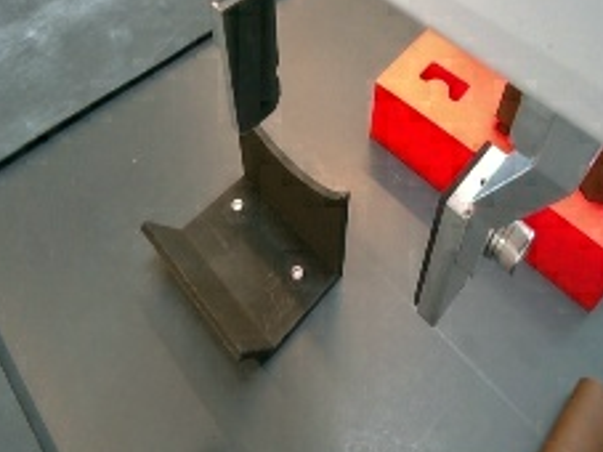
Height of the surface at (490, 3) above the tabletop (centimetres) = 25.1
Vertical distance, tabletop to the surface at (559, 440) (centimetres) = 1.7
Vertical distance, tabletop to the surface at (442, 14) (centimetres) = 24.6
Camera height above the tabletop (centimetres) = 28.8
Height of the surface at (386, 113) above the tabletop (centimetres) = 3.0
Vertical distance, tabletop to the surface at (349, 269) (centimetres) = 0.0
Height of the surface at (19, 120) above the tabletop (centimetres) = 1.8
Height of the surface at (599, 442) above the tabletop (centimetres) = 2.1
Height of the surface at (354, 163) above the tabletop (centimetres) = 0.0
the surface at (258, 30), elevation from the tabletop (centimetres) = 20.1
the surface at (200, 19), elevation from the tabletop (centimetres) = 1.6
